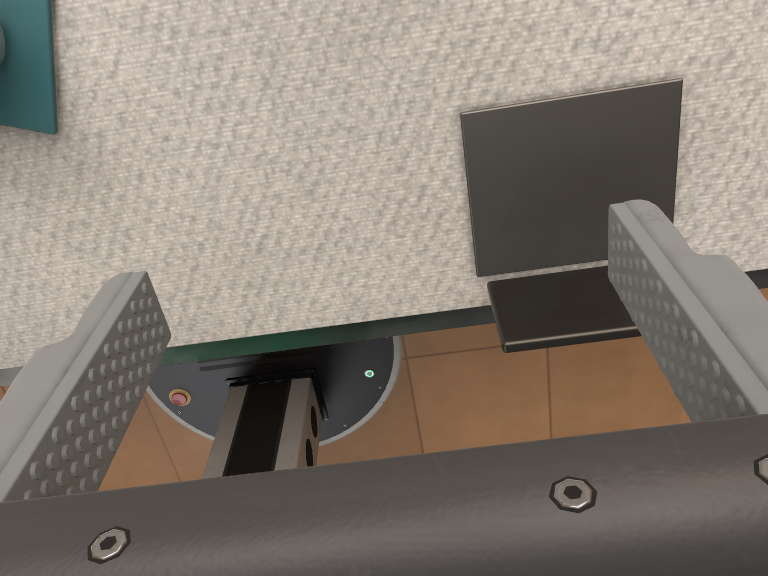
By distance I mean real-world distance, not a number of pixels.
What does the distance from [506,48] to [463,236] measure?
0.158 metres

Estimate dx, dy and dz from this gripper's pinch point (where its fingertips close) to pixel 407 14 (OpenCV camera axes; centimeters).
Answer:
(1.9, -19.6, 32.7)

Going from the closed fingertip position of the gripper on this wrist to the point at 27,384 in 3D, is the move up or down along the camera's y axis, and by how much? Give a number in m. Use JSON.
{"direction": "down", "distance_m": 0.022}

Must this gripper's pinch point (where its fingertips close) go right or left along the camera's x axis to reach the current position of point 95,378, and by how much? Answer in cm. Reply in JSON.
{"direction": "left", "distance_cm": 5.5}

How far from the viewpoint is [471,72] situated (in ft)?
1.682

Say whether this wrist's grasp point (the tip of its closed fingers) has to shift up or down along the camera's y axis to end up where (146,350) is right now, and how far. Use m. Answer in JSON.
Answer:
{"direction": "down", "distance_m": 0.018}

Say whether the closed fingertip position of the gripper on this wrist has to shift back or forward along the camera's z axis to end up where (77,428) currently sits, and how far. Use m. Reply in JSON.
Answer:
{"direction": "back", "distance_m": 0.041}

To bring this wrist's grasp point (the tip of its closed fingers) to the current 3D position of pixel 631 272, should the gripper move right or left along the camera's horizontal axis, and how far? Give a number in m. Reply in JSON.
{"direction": "right", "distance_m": 0.055}

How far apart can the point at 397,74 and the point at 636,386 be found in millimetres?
1495

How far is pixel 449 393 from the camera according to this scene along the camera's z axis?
70.90 inches

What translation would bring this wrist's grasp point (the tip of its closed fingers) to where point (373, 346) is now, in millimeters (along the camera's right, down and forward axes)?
(-20, 125, 1226)

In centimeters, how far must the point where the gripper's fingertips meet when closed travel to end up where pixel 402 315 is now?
46.3

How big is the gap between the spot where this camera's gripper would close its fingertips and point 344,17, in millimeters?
382

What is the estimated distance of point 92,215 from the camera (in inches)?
22.64

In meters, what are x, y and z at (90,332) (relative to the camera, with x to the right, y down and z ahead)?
(-0.062, 0.009, 0.141)

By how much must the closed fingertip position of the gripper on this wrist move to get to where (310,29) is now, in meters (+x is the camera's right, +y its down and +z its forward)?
(-0.053, -0.187, 0.332)

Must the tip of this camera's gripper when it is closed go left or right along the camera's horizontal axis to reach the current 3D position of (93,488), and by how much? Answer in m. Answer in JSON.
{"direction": "left", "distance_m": 0.054}

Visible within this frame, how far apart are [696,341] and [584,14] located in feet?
1.456

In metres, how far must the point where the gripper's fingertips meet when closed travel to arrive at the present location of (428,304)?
0.457

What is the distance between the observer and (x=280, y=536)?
7.1 cm
